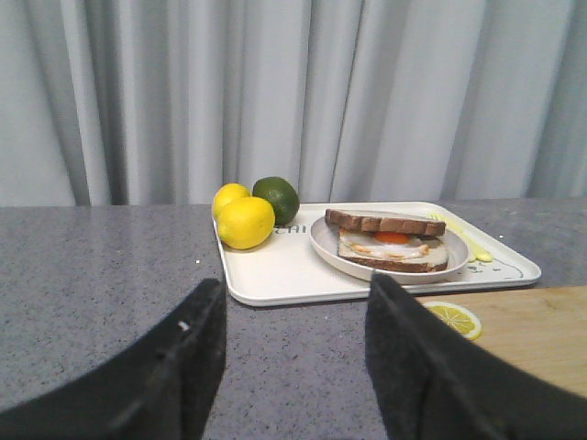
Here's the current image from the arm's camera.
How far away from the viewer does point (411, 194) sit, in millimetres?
approx. 858 mm

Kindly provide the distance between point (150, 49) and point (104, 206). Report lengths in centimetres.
approx. 24.6 cm

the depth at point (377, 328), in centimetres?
approx. 10.8 cm

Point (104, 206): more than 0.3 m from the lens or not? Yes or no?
yes

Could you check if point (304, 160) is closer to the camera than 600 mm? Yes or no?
no

